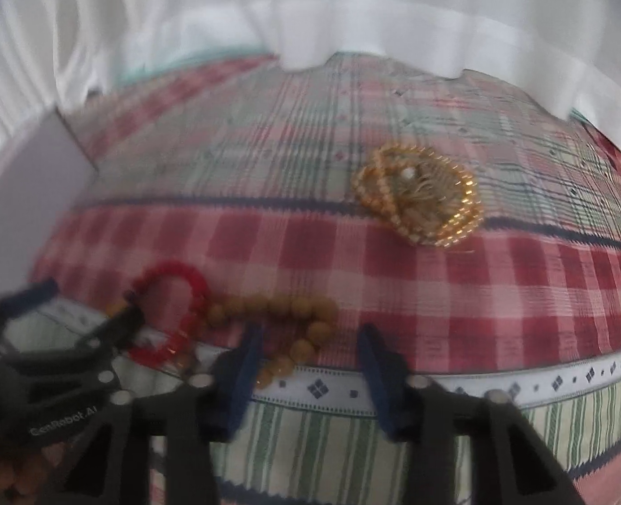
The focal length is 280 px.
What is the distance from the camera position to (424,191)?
155 millimetres

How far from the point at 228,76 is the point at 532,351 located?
398mm

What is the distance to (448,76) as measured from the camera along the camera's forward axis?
23.8 centimetres

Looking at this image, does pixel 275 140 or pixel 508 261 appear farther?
pixel 275 140

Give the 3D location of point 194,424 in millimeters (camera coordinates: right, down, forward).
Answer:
(-30, 45, 57)

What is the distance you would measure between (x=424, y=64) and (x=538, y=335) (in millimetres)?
295

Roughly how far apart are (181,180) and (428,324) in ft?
0.64

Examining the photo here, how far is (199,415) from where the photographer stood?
6.3cm

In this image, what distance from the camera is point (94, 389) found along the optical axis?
3.00 inches

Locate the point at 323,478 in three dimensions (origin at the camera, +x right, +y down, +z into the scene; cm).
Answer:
(0.6, 9.8, 8.9)

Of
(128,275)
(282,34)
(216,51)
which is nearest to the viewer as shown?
(128,275)

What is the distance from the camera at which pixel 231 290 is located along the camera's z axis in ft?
0.46

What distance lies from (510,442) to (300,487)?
0.09 m

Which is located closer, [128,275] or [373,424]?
[373,424]

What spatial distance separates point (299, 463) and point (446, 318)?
97mm

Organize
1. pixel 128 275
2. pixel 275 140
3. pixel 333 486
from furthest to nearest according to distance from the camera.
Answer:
pixel 275 140 → pixel 128 275 → pixel 333 486

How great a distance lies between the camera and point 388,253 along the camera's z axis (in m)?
0.14

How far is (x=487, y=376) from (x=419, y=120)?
0.645 ft

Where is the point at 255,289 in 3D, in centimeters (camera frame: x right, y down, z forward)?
(-2.8, 1.9, 13.9)

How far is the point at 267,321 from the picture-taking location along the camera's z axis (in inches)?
5.13

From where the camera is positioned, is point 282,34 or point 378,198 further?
point 282,34

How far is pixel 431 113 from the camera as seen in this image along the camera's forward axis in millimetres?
205

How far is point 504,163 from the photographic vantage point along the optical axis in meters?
0.17
